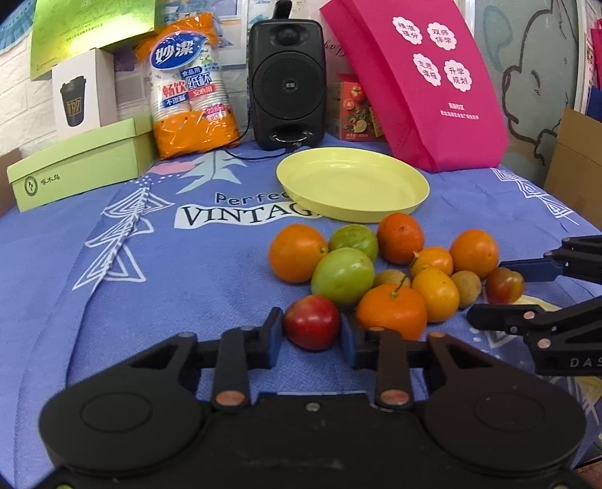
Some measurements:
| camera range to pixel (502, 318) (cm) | 14 |
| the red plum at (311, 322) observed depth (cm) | 13 |
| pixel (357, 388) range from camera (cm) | 13 |
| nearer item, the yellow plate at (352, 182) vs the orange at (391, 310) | orange |
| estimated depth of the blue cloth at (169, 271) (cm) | 20 |
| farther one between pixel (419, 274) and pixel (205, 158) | pixel (205, 158) |
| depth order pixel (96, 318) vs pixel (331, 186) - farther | pixel (331, 186) |
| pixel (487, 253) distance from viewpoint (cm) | 18 |
